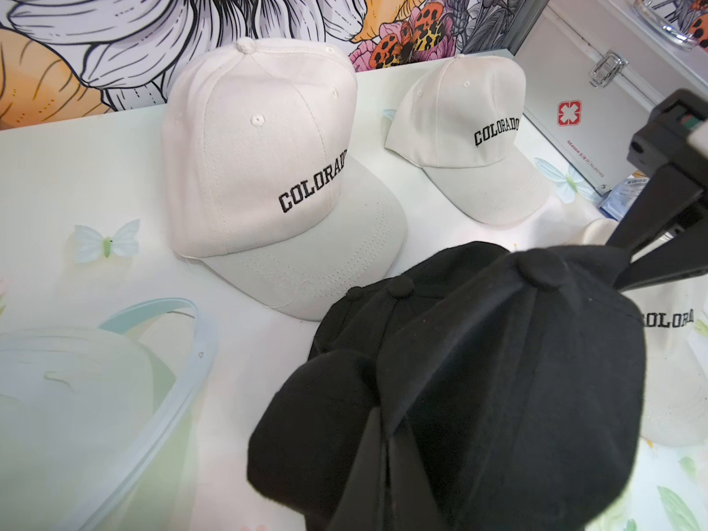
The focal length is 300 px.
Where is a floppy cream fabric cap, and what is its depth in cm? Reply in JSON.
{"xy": [282, 213], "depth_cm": 24.4}
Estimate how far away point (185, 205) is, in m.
0.22
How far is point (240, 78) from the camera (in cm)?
21.6
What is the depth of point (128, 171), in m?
0.26
